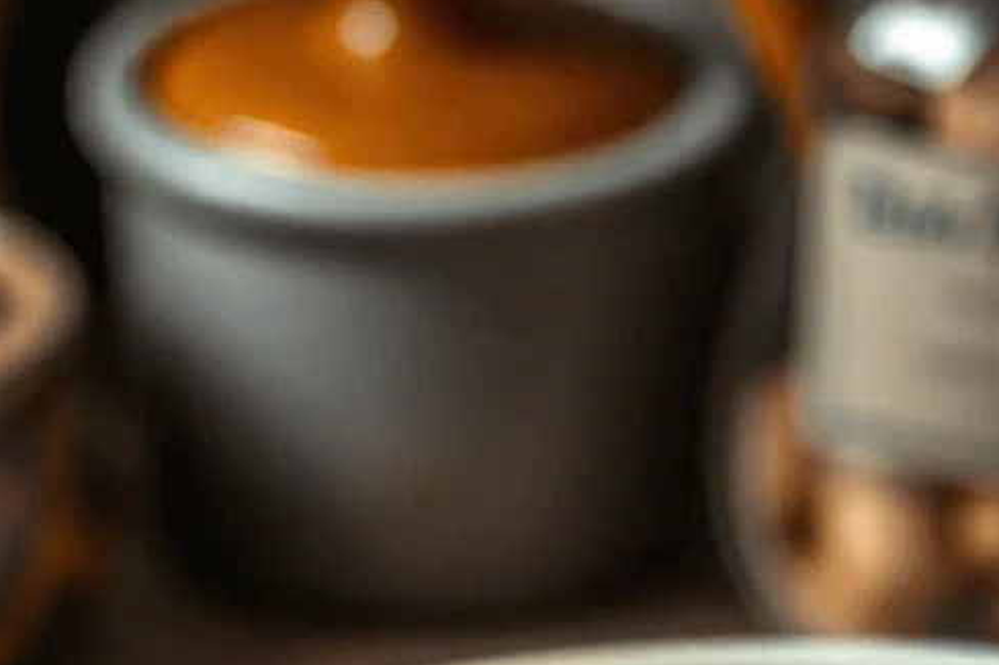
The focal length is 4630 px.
If I'm looking through this camera, how far away is the metal lid jar at [985, 346], in millimetres?
approx. 691 mm
